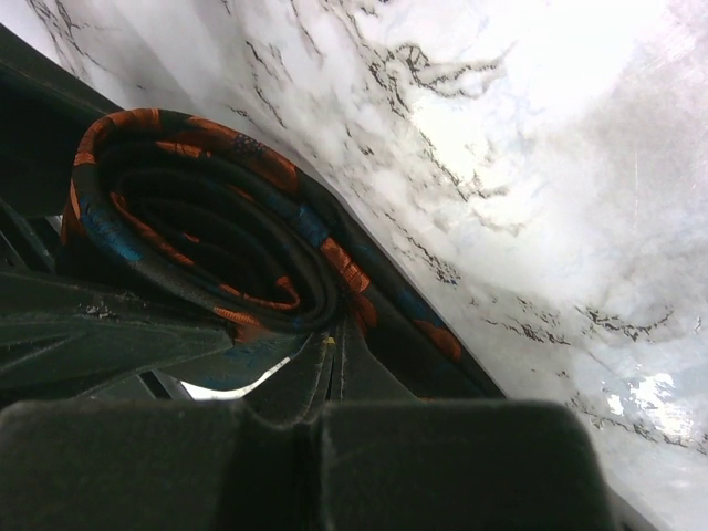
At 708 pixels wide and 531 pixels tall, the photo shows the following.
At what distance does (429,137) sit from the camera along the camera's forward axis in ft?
0.402

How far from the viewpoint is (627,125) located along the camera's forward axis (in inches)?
3.89

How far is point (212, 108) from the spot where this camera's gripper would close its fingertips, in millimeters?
91

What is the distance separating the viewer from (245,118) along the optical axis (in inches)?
5.98

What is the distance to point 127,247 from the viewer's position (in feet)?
0.327

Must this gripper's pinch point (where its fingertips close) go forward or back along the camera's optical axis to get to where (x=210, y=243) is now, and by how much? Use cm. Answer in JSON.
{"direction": "back", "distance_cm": 2.4}

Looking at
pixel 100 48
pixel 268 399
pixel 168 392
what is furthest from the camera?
pixel 168 392

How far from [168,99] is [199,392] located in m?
0.149

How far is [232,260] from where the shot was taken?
0.128m

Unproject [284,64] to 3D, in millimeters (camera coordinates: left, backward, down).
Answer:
(23, -137, -64)

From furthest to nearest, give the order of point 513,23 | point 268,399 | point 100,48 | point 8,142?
1. point 100,48
2. point 8,142
3. point 513,23
4. point 268,399

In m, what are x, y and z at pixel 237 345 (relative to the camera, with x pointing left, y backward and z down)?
(0.035, -0.128, 0.023)

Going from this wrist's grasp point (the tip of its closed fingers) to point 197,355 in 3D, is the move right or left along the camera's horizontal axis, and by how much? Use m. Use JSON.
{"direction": "left", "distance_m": 0.038}

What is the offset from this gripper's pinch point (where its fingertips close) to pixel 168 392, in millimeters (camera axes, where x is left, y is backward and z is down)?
(106, -108, 55)

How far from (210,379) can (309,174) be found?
7.7cm

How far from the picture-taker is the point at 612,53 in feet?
0.313

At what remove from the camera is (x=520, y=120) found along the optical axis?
0.109m

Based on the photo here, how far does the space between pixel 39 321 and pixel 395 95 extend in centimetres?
10.3

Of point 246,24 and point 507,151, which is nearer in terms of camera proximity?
point 507,151

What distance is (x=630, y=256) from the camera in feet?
0.355

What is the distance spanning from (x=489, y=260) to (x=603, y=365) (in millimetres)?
43

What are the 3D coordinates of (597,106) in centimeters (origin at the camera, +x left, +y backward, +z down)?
(-5.6, -10.0, -3.8)

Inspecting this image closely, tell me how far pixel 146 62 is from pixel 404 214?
0.118 m

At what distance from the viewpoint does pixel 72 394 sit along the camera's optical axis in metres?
0.113

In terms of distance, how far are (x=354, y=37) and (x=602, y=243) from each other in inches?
3.45

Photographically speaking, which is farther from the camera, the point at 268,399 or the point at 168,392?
the point at 168,392
